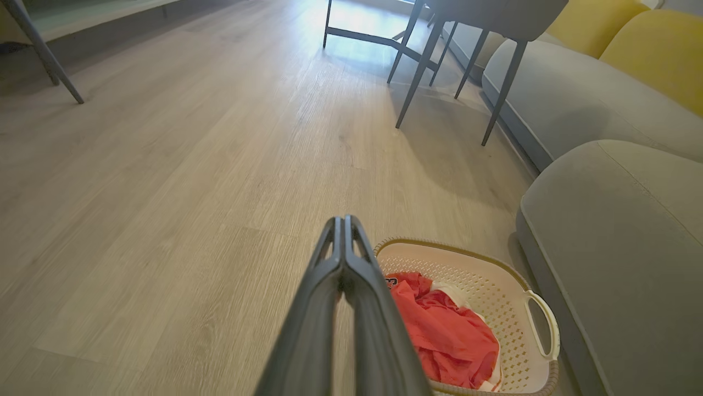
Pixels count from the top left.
**Question:** Depth estimate for the spot at (314, 54), please.
(a) 234.3 cm
(b) 156.1 cm
**Answer:** (b)

**Question:** Depth estimate for the spot at (443, 380), please.
(a) 40.7 cm
(b) 77.9 cm
(c) 149.0 cm
**Answer:** (a)

**Question:** Depth estimate for the spot at (279, 112), please.
(a) 66.5 cm
(b) 248.1 cm
(c) 103.1 cm
(d) 159.9 cm
**Answer:** (c)

